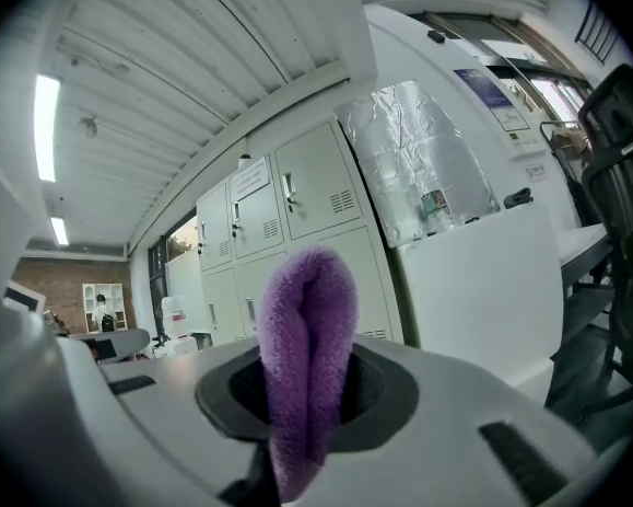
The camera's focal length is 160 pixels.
Tell me how far it is between pixel (201, 309) and pixel (326, 367). In metres, please. Use a full sentence.
Answer:
The actual distance between pixel (201, 309) and pixel (326, 367) is close to 2.6 metres.
Quick one: depth of pixel (209, 133) (metres)? Use a full sentence.
Answer:
As far as I can tell, pixel (209, 133) is 1.3 metres from the camera.
Say which is nearer to the lens: pixel (302, 263) or pixel (201, 309). Use a full sentence.
Answer:
Comparing pixel (302, 263) with pixel (201, 309), the nearer to the camera is pixel (302, 263).
distance from camera to pixel (356, 264) (metres)? Tell me briefly.
Answer:
The distance from the camera to pixel (356, 264) is 0.5 metres.
Of pixel (257, 121) and pixel (326, 367), which has the smaller depth? Use a full sentence.
Answer:
Out of pixel (257, 121) and pixel (326, 367), closest to the camera is pixel (326, 367).
How far does the camera sit from pixel (264, 121) (metres)? Use a full sentence.
Answer:
Seen from the camera, pixel (264, 121) lies at a depth of 1.2 metres.
